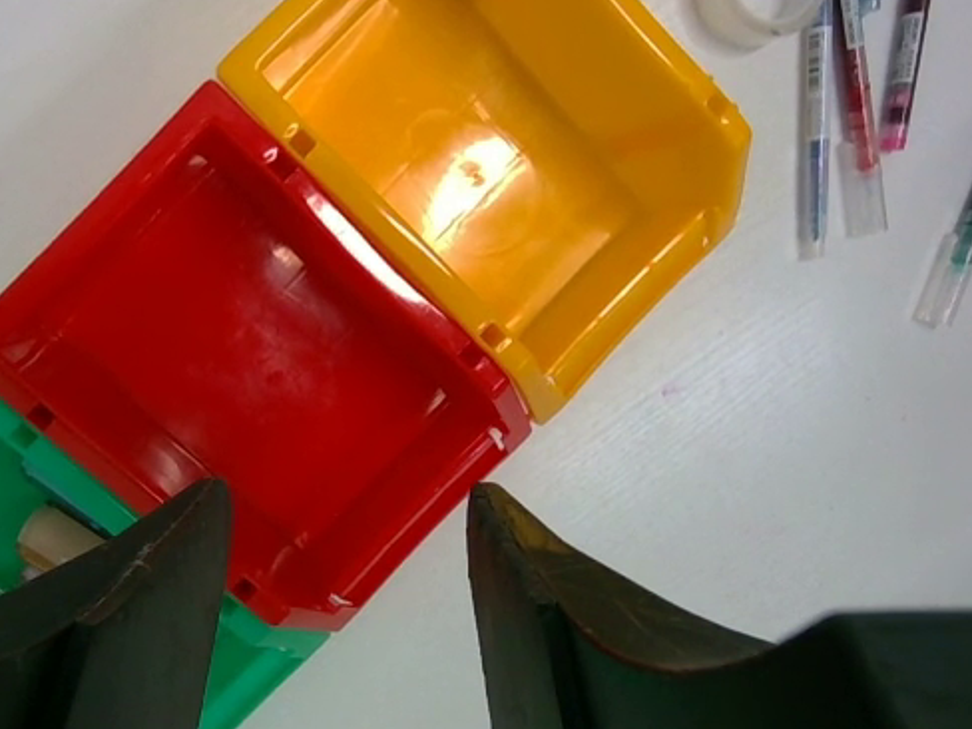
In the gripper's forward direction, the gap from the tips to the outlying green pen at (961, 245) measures 21.2 cm.
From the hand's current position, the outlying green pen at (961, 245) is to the right.
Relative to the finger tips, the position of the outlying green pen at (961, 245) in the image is higher.
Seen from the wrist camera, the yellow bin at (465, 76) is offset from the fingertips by 4.3 cm to the right.
